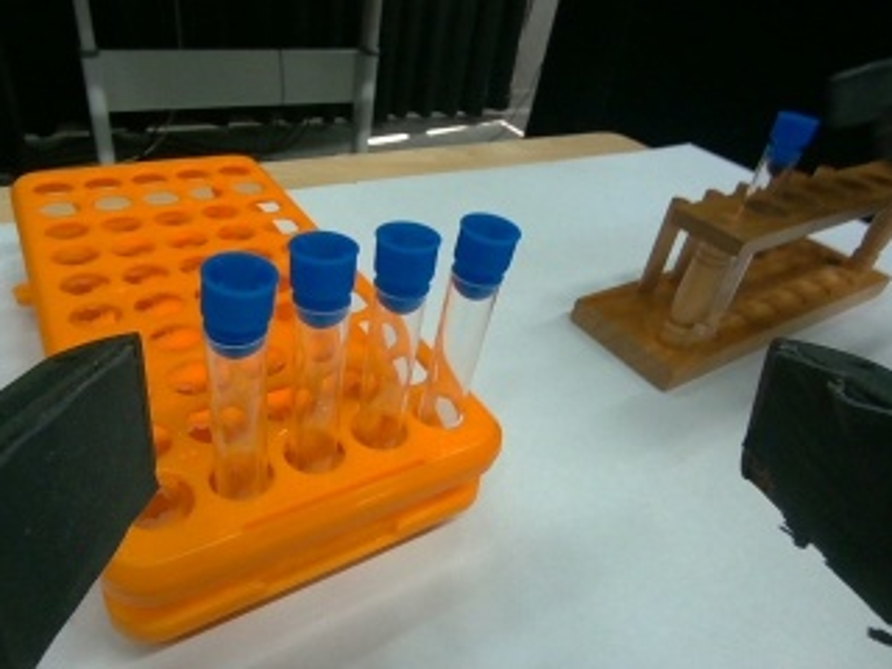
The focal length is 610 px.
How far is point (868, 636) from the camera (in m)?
0.207
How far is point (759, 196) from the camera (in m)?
0.288
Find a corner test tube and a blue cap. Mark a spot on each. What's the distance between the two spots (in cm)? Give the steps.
Corner test tube: at (491, 235), depth ≈ 15.9 cm
Blue cap: at (408, 241), depth ≈ 15.2 cm
Difference in the image plane ≈ 2.2 cm
Depth difference = 15.9 - 15.2 = 0.7 cm
Distance = √(difference in the image plane² + depth difference²) = √(2.2² + 0.7²) = 2.3 cm
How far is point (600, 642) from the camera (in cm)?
19.4
